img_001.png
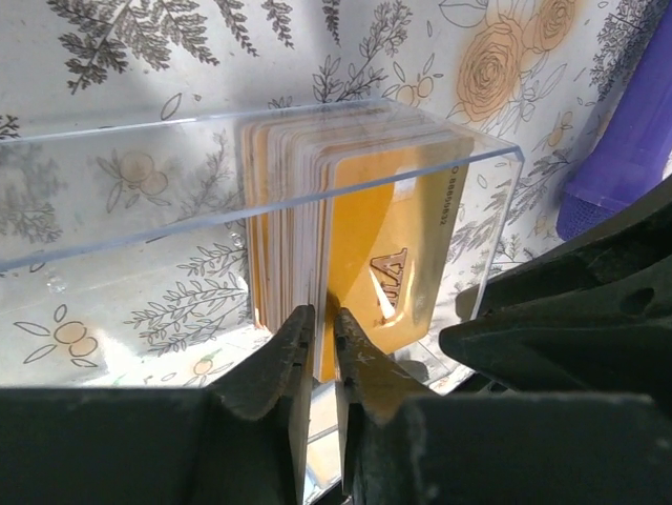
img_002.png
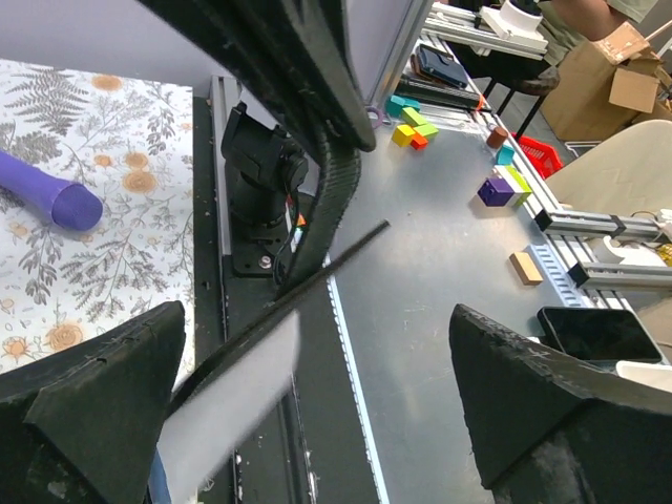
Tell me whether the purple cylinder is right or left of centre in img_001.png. right
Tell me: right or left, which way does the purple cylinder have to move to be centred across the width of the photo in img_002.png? right
